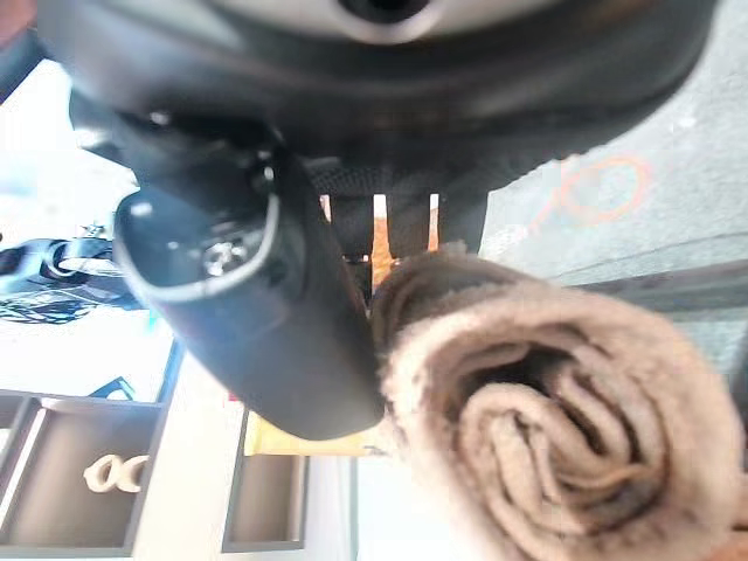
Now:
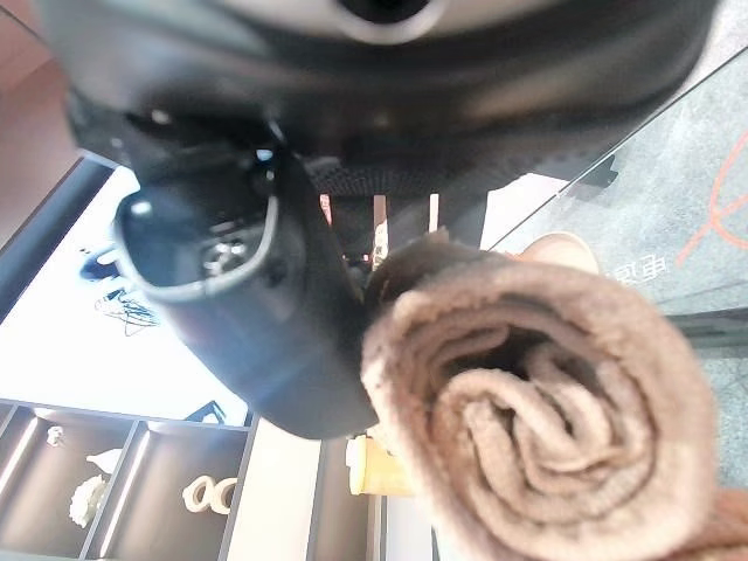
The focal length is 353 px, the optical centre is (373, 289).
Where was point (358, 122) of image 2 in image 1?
on the gripper
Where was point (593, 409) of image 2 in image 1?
moved
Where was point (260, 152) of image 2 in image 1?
moved
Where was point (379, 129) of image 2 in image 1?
on the gripper
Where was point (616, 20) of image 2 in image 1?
on the gripper
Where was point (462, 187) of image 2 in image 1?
on the gripper
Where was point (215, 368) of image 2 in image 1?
on the gripper
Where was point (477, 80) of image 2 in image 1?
on the gripper
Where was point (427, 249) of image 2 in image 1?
moved
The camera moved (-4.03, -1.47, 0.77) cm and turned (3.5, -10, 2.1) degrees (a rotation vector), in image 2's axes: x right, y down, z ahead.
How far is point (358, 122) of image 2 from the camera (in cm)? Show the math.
Match in image 1: it moves with the camera, so can't triangulate
Depth by eye: about 5.4 cm
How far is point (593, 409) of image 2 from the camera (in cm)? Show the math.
Match in image 1: it moved, so can't triangulate
Depth by eye: about 7.1 cm
